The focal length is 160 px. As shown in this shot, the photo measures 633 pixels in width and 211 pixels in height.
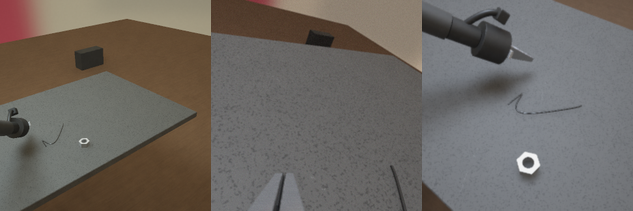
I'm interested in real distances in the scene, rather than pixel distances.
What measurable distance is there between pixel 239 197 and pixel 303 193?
0.059 m

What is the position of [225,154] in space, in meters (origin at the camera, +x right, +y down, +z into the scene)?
(-0.092, 0.049, 0.149)

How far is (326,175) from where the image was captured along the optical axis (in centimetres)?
17.6

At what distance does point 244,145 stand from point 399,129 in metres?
0.273

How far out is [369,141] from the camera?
9.91 inches

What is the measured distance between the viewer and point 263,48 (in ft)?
1.195

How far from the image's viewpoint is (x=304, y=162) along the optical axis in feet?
0.584

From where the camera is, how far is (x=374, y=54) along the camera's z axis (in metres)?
0.679

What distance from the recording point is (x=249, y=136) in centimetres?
17.6

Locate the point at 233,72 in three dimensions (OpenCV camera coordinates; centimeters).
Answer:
(-13.9, -5.6, 25.7)

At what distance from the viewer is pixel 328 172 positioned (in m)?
0.180

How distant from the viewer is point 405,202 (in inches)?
7.47

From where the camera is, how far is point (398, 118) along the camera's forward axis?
340 millimetres

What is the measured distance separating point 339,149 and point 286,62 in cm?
22.8

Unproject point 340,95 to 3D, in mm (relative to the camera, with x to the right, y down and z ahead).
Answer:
(45, -19, 326)
